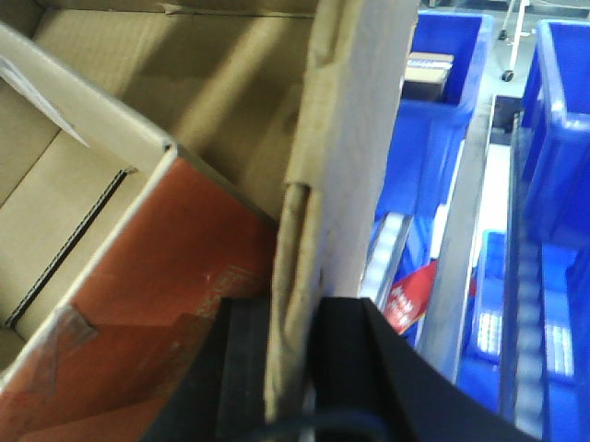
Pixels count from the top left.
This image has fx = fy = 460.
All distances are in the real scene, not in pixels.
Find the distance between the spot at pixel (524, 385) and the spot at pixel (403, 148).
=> Approx. 0.287 m
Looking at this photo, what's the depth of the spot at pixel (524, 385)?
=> Approx. 0.431 m
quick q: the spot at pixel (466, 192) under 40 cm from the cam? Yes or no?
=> No
